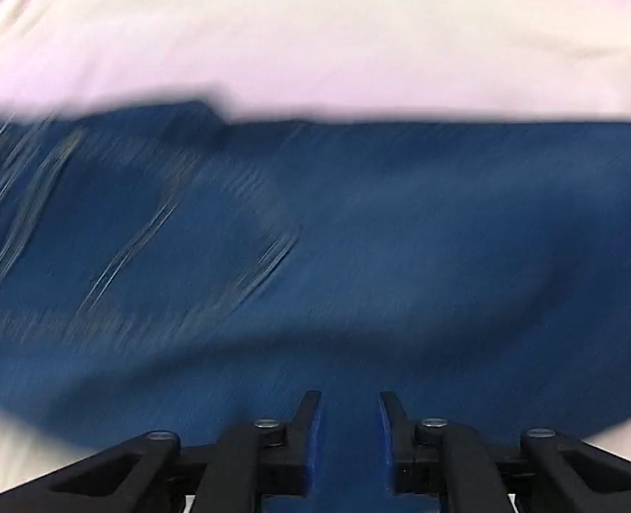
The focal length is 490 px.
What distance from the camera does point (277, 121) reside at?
0.336 metres

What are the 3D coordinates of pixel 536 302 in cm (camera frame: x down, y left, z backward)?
(2.4, -11.9, -24.5)

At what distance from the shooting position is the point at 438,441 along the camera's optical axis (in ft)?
0.324

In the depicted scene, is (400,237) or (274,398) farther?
(400,237)

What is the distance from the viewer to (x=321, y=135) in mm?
333

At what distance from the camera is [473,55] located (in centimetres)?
38.3

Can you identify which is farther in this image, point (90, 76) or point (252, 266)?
point (90, 76)

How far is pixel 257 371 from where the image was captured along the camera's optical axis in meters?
0.242

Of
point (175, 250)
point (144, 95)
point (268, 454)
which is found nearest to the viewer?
point (268, 454)

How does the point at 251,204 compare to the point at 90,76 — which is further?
the point at 90,76

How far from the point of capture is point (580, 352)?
0.233m

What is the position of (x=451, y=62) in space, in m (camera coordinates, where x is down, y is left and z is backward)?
(-0.165, -0.111, -0.378)

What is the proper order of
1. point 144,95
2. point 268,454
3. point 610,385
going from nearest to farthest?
point 268,454, point 610,385, point 144,95

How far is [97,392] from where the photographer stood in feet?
0.774

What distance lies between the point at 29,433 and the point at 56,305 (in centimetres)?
7.7

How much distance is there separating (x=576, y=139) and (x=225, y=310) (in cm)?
27.8

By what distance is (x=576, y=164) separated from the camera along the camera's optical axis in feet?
1.012

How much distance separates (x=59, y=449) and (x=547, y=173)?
0.346 meters

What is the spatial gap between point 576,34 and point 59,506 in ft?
1.708

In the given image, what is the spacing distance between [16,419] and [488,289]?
0.278 metres

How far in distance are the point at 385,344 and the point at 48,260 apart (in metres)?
0.207

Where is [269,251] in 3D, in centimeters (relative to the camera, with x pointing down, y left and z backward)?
(-0.3, 2.7, -28.1)

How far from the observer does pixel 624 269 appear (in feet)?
0.857
